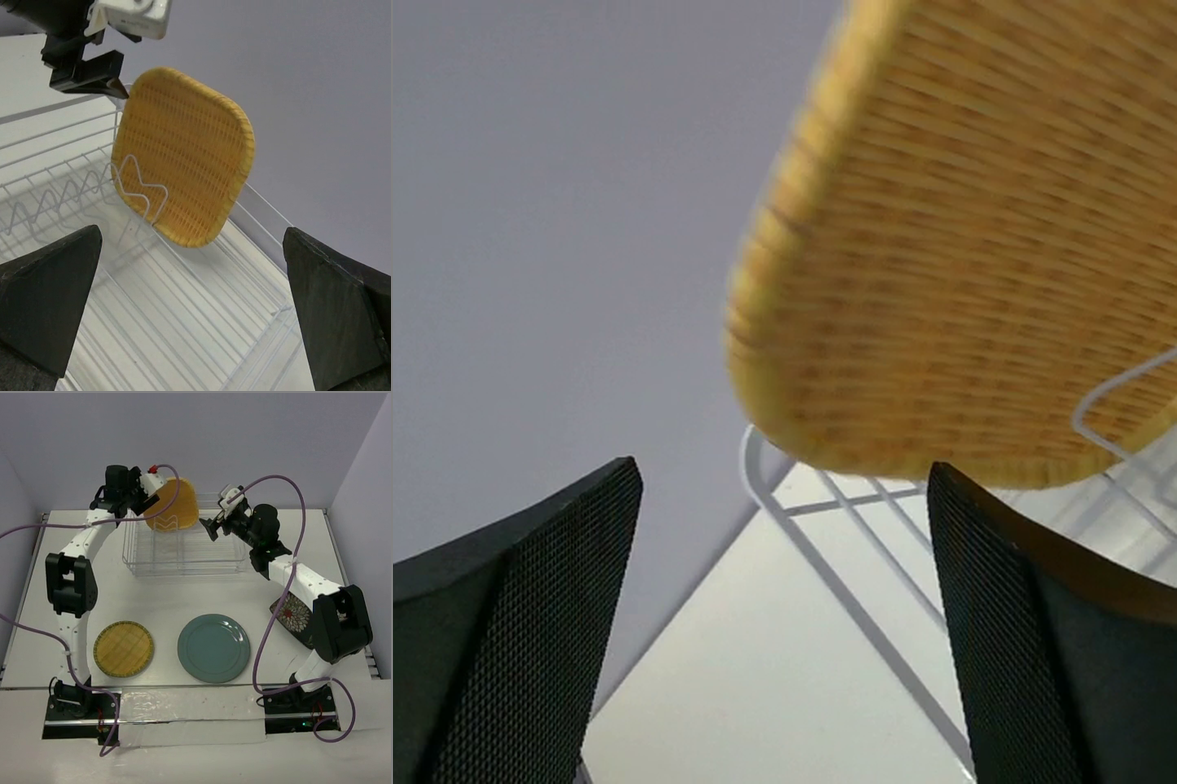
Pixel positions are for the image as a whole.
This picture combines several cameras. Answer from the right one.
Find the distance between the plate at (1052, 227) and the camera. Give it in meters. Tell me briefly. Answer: Roughly 0.175 m from the viewpoint.
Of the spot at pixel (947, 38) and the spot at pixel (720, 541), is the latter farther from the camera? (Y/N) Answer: Y
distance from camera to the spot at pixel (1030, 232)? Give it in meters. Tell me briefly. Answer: Estimated at 0.173 m.
